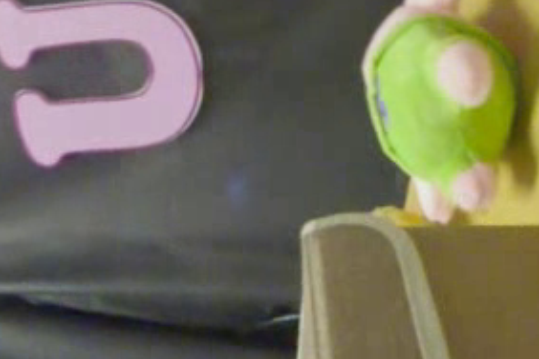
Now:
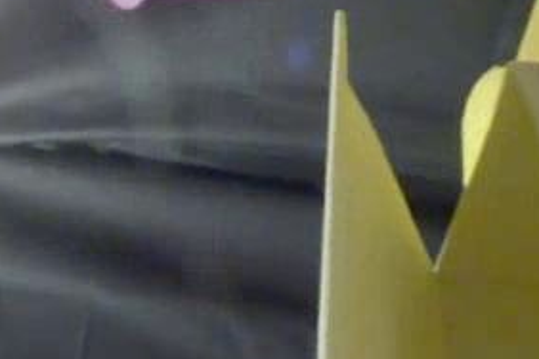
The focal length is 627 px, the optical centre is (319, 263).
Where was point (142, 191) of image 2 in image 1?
[70, 338]
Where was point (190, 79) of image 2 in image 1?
[108, 233]
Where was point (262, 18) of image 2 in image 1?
[170, 172]
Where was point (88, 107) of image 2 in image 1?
[16, 261]
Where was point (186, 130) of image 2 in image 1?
[107, 283]
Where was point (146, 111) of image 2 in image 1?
[69, 264]
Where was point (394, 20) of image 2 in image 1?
[289, 171]
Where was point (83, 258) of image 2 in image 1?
out of view
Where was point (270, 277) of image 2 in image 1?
out of view
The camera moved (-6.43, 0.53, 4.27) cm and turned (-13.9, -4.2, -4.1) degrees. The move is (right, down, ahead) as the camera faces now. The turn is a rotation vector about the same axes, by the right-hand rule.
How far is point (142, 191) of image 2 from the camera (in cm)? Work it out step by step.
Same point in image 1: (70, 338)
Lens distortion: too large to triangulate
Estimated depth ≈ 109.9 cm
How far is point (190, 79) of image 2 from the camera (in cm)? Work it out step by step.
Same point in image 1: (108, 233)
Lens distortion: too large to triangulate
Estimated depth ≈ 98.5 cm
